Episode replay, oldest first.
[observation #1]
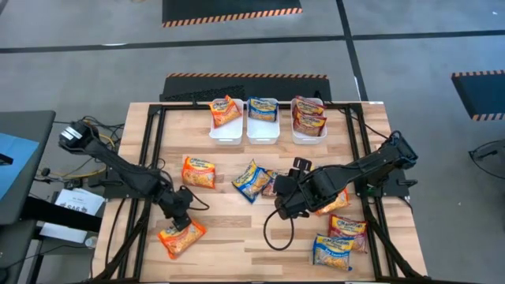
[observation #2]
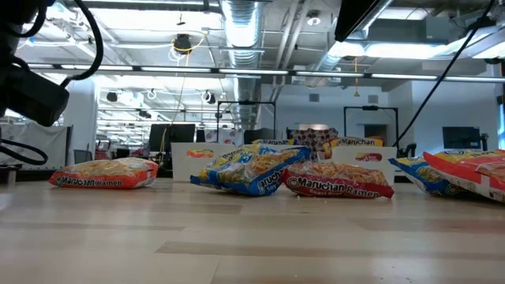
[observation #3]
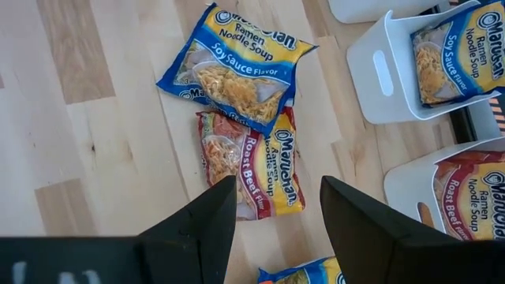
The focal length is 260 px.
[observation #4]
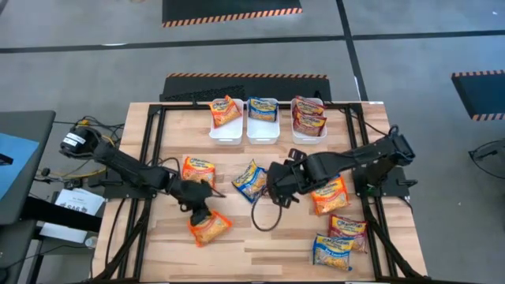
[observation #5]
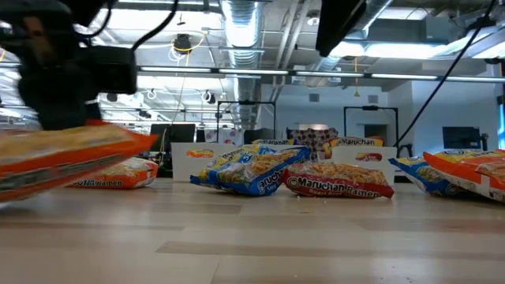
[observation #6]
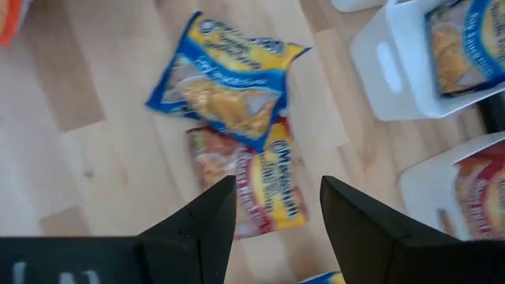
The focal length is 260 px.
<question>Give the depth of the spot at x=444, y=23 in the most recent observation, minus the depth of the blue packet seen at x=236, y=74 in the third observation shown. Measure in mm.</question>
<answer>77mm</answer>
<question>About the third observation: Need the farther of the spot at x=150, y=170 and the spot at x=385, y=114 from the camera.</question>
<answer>the spot at x=385, y=114</answer>
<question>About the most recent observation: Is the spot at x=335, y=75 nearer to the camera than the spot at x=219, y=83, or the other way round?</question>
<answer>the spot at x=219, y=83</answer>
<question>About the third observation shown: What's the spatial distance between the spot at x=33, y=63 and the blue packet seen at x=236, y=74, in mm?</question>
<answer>about 195mm</answer>
